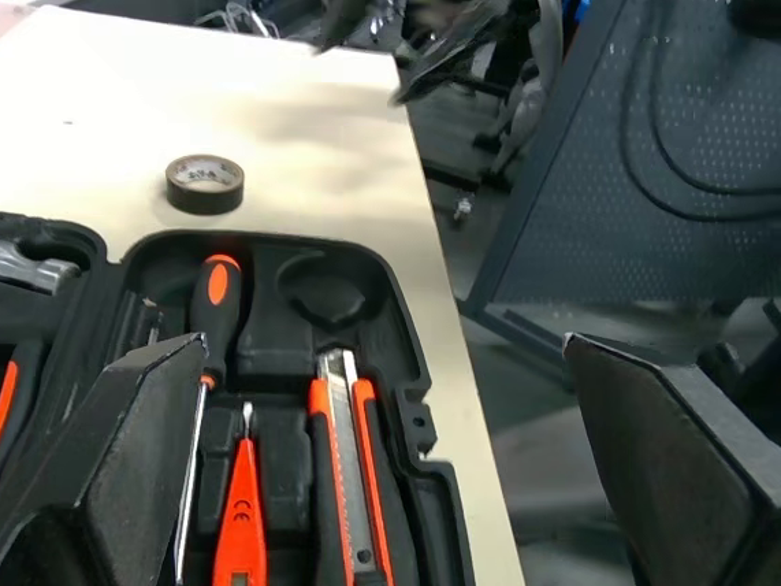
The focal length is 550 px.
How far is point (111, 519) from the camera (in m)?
0.06
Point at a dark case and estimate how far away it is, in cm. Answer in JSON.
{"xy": [62, 566], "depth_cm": 5.9}
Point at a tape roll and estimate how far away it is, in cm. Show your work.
Location: (204, 182)
Edge pixels: (167, 184), (242, 184)
Size in pixels = 242 - 167 = 75 px
Physical size ~ 4.8 cm
Distance from the camera = focal length * physical size / size in pixels = 550 * 4.8 / 75 = 35.2 cm
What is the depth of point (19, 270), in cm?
26.1
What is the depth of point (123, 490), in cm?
6.6
